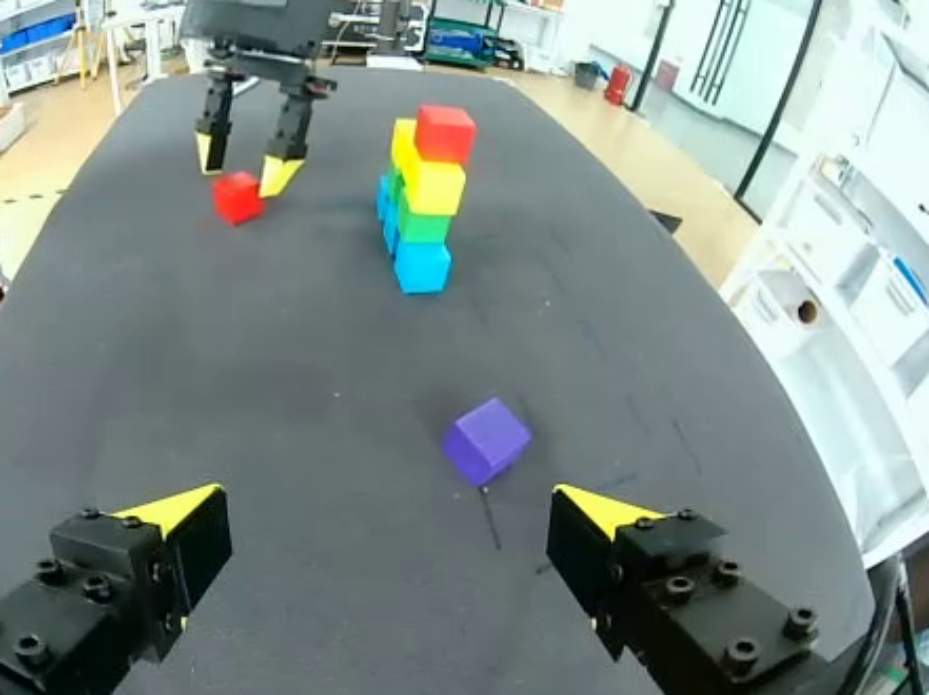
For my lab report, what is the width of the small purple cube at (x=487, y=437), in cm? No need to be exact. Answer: 4 centimetres or so.
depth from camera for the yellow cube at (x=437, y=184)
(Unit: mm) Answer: It's about 268 millimetres away.
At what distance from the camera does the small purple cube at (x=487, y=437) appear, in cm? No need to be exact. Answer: Looks like 21 centimetres.
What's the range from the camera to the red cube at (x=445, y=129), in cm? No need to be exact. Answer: Roughly 25 centimetres.
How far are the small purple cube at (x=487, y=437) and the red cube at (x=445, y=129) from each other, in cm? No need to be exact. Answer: 18 centimetres or so.
